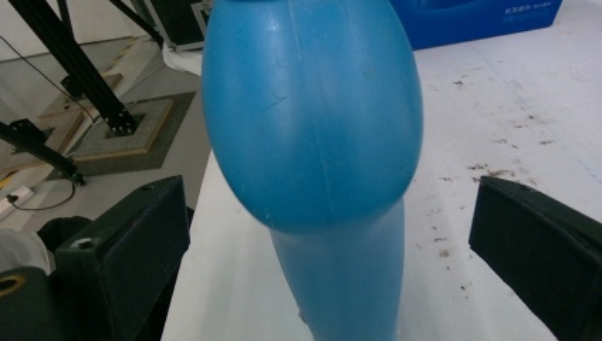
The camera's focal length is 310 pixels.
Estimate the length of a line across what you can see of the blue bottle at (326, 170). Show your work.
Actual span ≈ 4.1 cm
Edges: (223, 170), (413, 170)
Span in pixels = 413 - 223 = 190 px
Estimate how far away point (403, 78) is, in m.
0.063
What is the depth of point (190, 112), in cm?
161.8
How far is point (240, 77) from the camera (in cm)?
6.3
